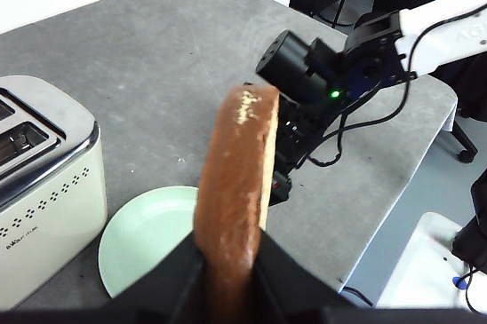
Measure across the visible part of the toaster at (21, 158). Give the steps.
Actual size ≈ 24.8 cm
Edge pixels: (21, 75), (21, 299)
Size in pixels = 299 − 75 = 224 px
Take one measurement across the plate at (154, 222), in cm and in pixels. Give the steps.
Actual size ≈ 16.6 cm
Edge pixels: (100, 274), (188, 186)
Size in pixels = √((188 − 100)² + (274 − 186)²) = 124 px
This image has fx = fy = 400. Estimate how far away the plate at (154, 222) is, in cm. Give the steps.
Depth = focal length × actual size ÷ size in pixels = 400 × 16.6 ÷ 124 = 53.5 cm
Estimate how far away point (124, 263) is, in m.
0.518
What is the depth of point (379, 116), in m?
0.810
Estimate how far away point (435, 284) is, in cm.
55.9
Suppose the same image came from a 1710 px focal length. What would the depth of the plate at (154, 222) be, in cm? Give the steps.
Depth = focal length × actual size ÷ size in pixels = 1710 × 16.6 ÷ 124 = 228.9 cm
